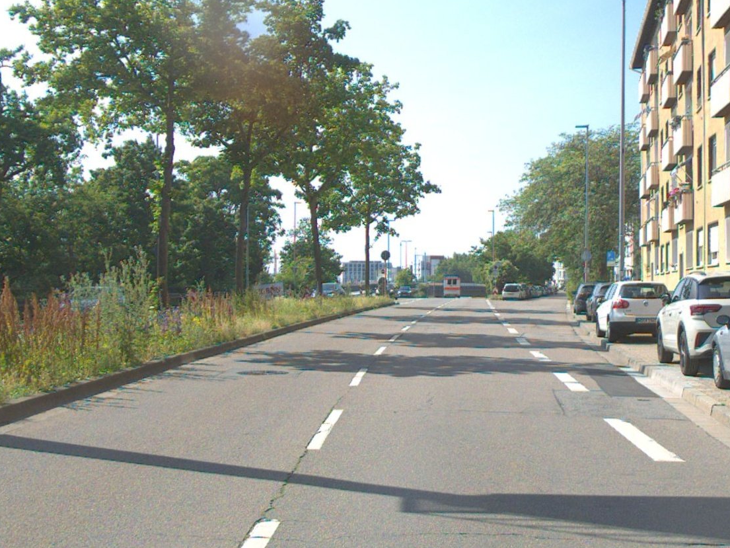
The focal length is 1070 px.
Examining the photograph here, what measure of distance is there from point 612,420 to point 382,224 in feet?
171

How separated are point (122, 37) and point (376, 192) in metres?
41.6

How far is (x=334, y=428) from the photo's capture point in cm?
1125

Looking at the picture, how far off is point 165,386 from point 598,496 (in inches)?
350

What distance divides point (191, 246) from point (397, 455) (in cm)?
7007

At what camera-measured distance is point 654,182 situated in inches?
2184

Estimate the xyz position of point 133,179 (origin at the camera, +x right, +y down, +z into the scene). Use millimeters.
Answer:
(-14130, -5527, 66515)

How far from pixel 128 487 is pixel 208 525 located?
5.10ft

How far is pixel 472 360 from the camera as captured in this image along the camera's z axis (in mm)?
20855

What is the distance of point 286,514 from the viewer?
7.08m

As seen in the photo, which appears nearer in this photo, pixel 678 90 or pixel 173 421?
pixel 173 421

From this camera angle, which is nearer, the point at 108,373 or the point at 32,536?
the point at 32,536

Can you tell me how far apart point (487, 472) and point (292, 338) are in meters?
19.3

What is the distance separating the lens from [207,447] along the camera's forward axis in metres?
9.90

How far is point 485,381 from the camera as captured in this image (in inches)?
648

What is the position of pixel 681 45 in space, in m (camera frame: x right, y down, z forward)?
(12.24, -8.41, 40.62)

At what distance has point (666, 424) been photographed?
11.6 m

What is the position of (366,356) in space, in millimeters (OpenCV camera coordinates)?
(51, 1604, 21833)

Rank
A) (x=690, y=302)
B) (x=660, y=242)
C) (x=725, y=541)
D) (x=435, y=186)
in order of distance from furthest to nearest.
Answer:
(x=435, y=186), (x=660, y=242), (x=690, y=302), (x=725, y=541)

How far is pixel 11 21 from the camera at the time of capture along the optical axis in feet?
72.1

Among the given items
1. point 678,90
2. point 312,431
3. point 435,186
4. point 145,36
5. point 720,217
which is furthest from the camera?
point 435,186

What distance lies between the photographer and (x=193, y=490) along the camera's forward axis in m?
7.91

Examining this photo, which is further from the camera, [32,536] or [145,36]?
[145,36]
